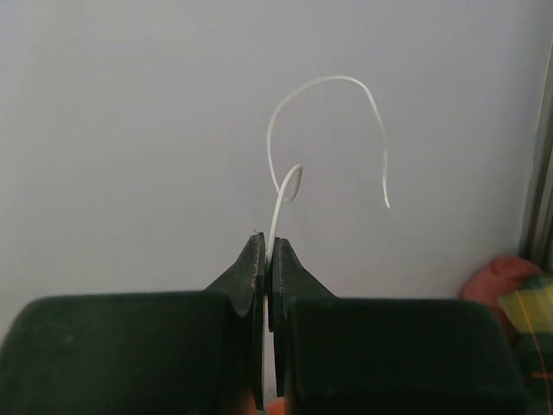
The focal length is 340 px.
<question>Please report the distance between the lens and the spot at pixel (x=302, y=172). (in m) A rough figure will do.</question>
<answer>0.31</answer>
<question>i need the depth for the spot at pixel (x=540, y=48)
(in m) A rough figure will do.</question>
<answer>0.32</answer>
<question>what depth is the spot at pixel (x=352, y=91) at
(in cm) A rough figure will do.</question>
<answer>28</answer>
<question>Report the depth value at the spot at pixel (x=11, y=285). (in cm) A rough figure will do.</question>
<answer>28</answer>
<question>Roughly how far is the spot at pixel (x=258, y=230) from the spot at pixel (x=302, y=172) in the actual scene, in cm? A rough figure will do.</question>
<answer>7</answer>
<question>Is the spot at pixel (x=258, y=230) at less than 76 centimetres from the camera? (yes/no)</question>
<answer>yes</answer>
